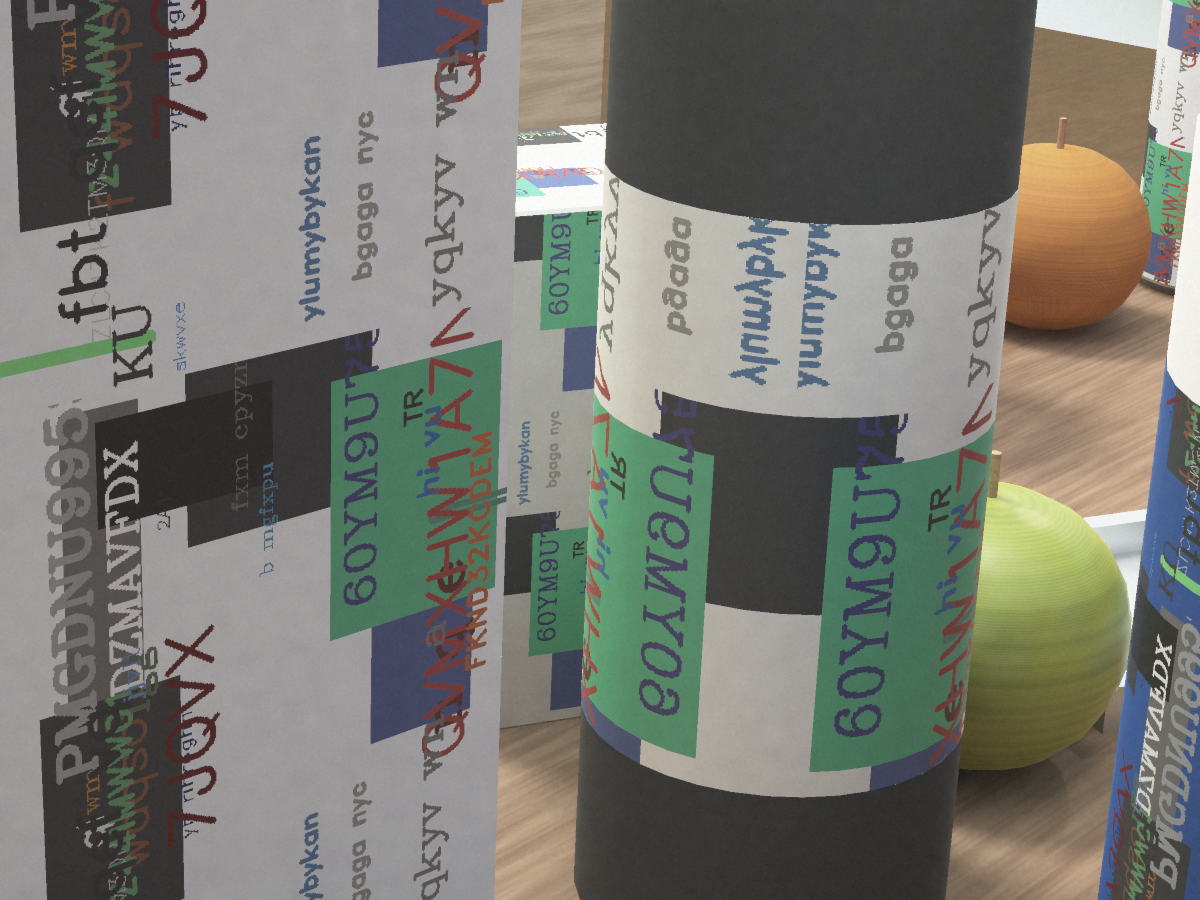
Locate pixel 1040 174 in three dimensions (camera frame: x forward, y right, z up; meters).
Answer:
(0.849, 0.144, 0.090)

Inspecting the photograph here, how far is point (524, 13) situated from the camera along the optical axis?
1158mm

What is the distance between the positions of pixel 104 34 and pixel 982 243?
0.219 m

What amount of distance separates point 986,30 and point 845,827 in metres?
0.150

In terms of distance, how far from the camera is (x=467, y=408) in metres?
0.324

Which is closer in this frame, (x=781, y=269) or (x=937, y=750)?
(x=781, y=269)

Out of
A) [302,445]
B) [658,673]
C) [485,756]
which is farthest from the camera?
[658,673]

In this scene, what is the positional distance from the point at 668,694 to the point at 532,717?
0.113m

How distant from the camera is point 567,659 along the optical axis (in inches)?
23.09

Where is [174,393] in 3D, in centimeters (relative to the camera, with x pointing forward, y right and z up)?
(29.2, -4.8, 0.6)

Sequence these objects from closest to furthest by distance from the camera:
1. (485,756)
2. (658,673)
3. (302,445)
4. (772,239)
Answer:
(302,445)
(485,756)
(772,239)
(658,673)

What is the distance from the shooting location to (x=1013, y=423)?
79.0 cm

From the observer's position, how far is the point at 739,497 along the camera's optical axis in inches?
18.13

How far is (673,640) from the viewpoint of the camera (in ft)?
1.561

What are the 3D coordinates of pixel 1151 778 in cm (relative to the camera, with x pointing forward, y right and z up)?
(38.2, 8.1, -4.9)

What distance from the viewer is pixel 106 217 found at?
0.278 metres

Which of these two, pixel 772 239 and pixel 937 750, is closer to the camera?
pixel 772 239

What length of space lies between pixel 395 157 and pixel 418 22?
16 millimetres

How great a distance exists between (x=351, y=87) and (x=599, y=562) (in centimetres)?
20.6

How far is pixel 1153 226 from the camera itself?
0.916 meters

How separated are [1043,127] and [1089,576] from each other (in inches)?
175.64

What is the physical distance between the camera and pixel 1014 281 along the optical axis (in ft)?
2.791
